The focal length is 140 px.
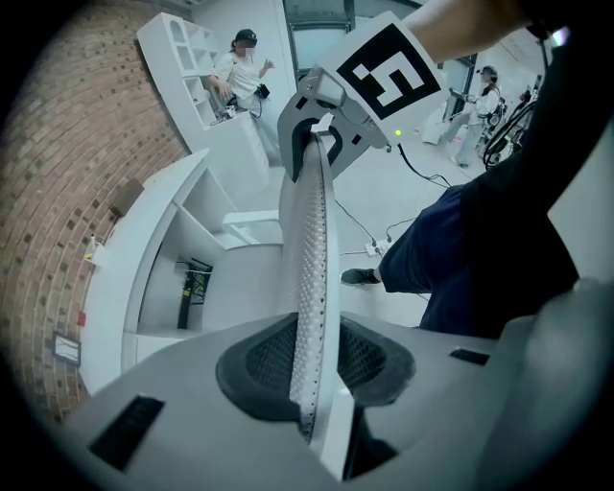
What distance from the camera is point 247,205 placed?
136.4cm

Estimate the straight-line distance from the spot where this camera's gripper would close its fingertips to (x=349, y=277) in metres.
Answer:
0.817

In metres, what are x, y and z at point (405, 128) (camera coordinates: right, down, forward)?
(0.076, -0.090, 0.084)

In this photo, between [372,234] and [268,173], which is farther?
[268,173]

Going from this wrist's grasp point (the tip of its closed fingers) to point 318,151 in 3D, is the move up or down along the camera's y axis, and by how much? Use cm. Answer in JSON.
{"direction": "up", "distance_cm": 16.0}

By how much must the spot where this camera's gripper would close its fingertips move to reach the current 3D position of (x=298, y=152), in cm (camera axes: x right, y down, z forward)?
(-2.1, -16.5, 5.2)

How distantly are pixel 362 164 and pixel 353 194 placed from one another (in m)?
0.555

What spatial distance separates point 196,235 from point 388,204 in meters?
1.424

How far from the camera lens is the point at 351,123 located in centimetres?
11.5

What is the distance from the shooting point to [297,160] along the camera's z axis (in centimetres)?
17.0

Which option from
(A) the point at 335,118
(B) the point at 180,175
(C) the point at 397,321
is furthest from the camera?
(C) the point at 397,321

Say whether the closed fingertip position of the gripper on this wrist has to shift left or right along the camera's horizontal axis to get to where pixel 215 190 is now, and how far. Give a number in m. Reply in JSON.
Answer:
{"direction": "left", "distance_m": 0.582}

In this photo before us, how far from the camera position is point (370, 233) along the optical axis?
41.02 inches

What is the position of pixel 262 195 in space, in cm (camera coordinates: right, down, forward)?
(-48.1, -49.1, 141.5)

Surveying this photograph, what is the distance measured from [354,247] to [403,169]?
1.253 m

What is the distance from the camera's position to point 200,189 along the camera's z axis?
73.5cm

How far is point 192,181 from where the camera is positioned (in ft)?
1.744

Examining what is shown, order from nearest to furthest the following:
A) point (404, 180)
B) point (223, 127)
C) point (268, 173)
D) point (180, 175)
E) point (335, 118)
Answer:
point (335, 118)
point (180, 175)
point (223, 127)
point (404, 180)
point (268, 173)

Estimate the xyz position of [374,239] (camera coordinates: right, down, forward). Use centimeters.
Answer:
(48.3, -2.5, 101.3)

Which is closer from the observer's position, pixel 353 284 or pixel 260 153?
pixel 353 284

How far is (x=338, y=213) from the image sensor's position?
1.176 metres

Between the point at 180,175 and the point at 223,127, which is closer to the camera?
the point at 180,175

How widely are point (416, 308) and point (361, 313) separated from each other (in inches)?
14.61

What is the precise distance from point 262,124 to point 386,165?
141.5cm

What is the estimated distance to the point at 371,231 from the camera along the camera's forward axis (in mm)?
1048

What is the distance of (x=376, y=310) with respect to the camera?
780 millimetres

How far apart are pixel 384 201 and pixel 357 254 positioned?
59.7 centimetres
